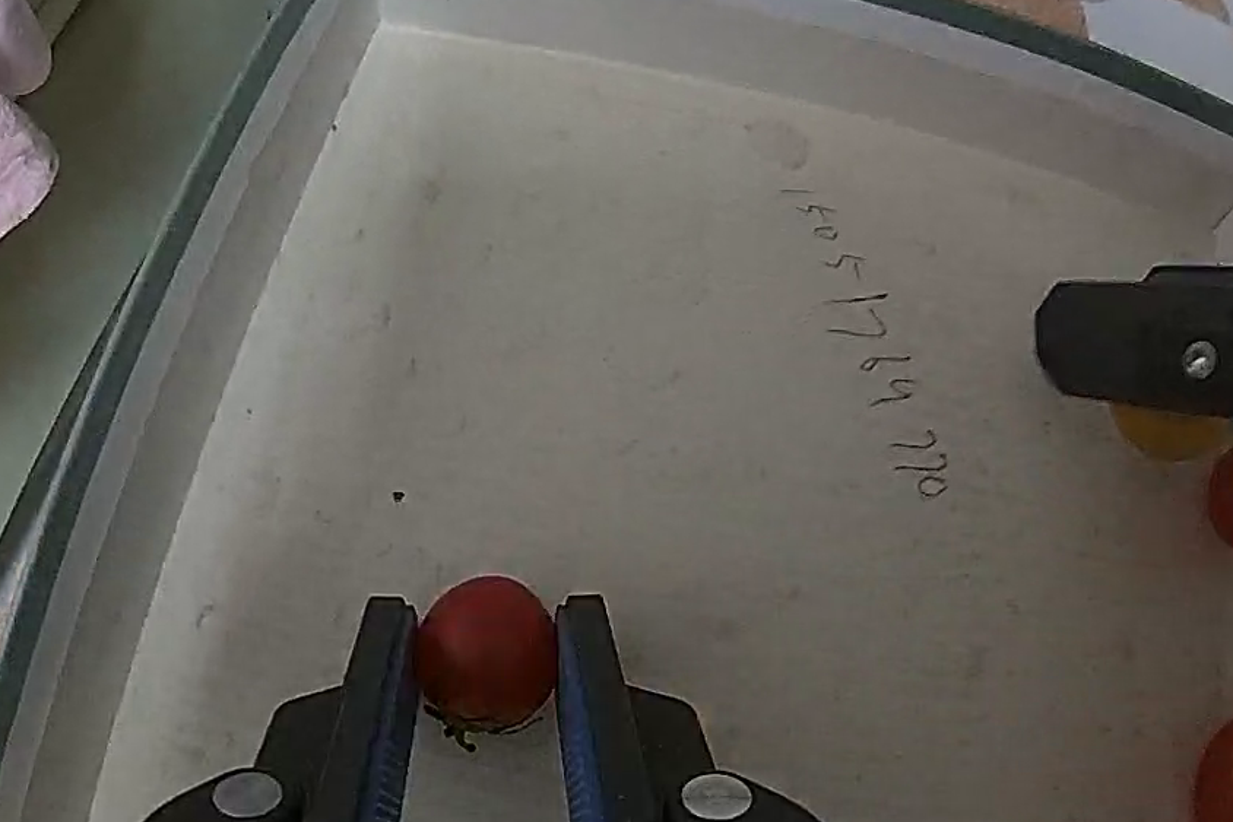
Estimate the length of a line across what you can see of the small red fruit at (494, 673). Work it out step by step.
Actual span: about 2.1 cm
Opposite edges: (451, 587), (521, 725)
Apparent span = sqrt((521 - 451)^2 + (725 - 587)^2) = 155 px
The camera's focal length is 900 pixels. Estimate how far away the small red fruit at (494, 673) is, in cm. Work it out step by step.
Depth = focal length * actual span / apparent span = 900 * 2.1 / 155 = 12.2 cm
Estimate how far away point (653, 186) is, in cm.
16.6
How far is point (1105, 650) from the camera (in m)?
0.125
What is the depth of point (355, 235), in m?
0.163
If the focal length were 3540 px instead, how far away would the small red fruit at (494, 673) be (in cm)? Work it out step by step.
Depth = focal length * actual span / apparent span = 3540 * 2.1 / 155 = 48.0 cm
